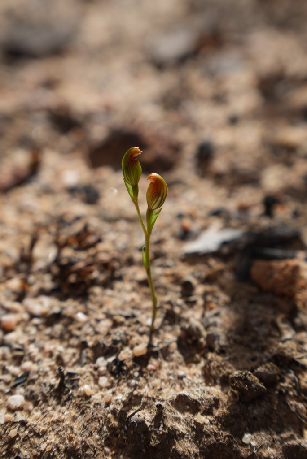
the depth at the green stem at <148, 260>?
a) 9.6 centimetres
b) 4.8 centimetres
a

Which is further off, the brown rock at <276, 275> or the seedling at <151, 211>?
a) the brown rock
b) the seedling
a

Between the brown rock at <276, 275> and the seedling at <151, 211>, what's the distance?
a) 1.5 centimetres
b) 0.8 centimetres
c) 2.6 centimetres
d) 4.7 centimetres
d

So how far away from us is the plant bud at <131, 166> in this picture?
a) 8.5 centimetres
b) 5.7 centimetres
a

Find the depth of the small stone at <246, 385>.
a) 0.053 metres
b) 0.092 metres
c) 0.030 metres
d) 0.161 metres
b

